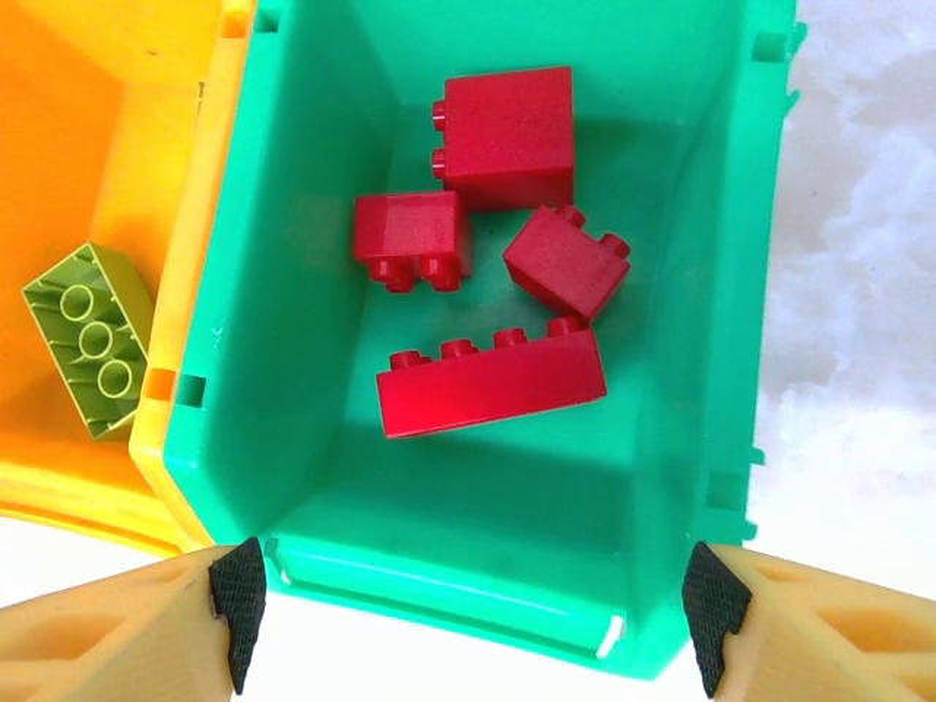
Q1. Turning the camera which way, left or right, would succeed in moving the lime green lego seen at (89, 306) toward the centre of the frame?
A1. Left.

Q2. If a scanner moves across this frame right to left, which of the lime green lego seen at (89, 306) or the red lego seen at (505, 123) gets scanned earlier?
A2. The red lego.

